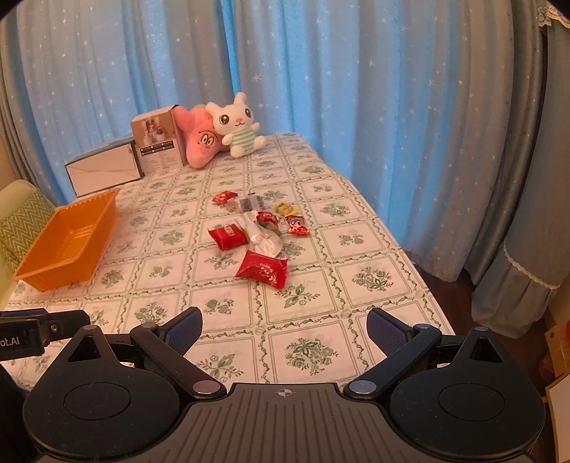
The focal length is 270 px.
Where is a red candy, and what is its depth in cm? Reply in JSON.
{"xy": [258, 267], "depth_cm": 34.5}
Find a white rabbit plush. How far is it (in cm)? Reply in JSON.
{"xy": [234, 124], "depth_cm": 68.1}
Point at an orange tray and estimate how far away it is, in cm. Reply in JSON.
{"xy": [80, 220], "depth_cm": 53.4}
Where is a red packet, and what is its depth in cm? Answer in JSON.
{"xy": [224, 196], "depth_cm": 53.6}
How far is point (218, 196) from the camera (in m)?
0.541
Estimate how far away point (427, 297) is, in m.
0.307
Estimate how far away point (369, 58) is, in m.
0.720
